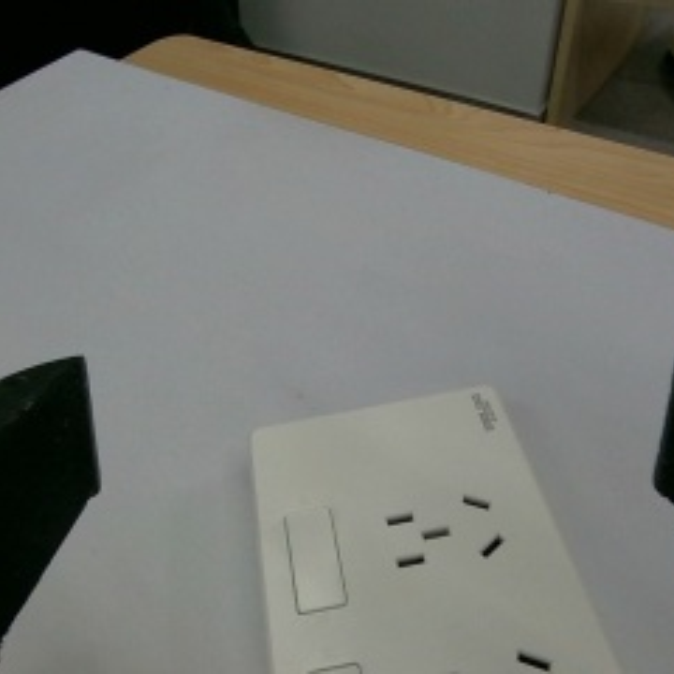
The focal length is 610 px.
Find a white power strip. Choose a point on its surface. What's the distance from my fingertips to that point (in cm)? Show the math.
Where the fingertips would meet: pixel (370, 372), depth: about 11.2 cm
White power strip: pixel (425, 582), depth: about 16.6 cm
Forward = object depth - fingertip depth = 16.6 - 11.2 = 5.4 cm
Right of the fingertips: about 1.9 cm
Down from the fingertips: about 6.1 cm
Distance = sqrt(forward^2 + right^2 + down^2) = sqrt(5.4^2 + 1.9^2 + 6.1^2) = 8.4 cm
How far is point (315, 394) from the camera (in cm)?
24.3
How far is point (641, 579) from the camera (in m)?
0.18
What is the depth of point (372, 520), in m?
0.18
